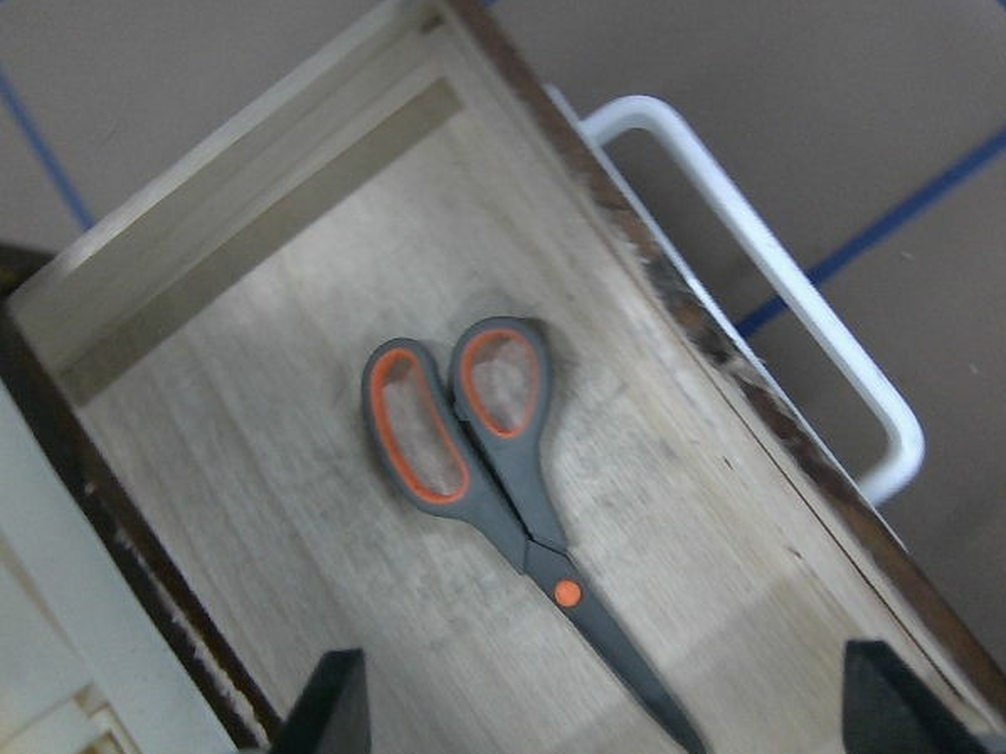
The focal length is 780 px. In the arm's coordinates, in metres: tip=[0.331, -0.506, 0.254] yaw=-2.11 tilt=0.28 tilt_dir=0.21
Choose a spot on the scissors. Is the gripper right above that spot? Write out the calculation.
Scissors: at (465, 463)
Spot straight below the gripper: (649, 565)
Offset right in the picture ≈ -0.067 m
Offset up in the picture ≈ 0.040 m
Picture right, in the arm's axes = (cos(yaw), sin(yaw)) = (cos(-2.11), sin(-2.11)) = (-0.513, -0.858)
Picture up, in the arm's axes = (-sin(yaw), cos(yaw)) = (0.858, -0.513)
Move = offset right × picture right + offset up × picture up = -0.067 × (-0.513, -0.858) + 0.040 × (0.858, -0.513) = (0.069, 0.037) m
Goal = tip + move = (0.331, -0.506) + (0.069, 0.037) = (0.400, -0.469) m
Length of the move = √(0.069² + 0.037²) = 0.078 m
Lined up (within 0.02 m)? 0.078 ≥ 0.02, so no
